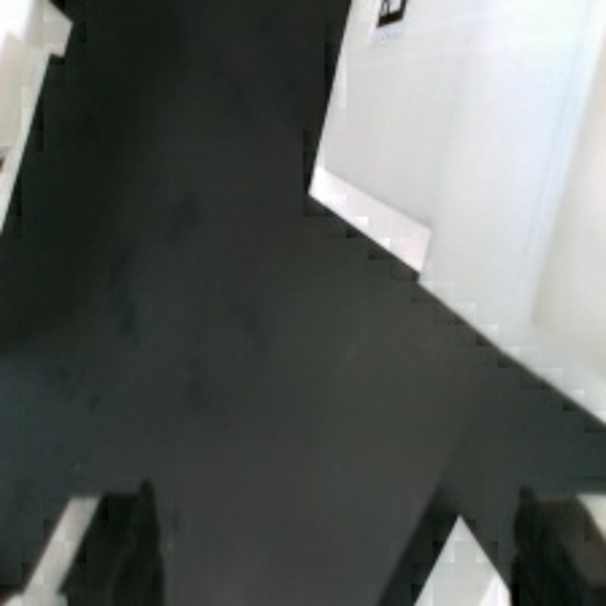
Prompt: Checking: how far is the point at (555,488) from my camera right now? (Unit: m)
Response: 0.251 m

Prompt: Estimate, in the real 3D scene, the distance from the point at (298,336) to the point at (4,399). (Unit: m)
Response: 0.117 m

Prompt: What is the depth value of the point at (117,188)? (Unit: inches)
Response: 6.5 in

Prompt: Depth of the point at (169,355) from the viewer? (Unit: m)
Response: 0.179 m

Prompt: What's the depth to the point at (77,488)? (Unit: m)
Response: 0.176 m

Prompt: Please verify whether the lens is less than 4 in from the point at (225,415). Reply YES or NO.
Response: NO

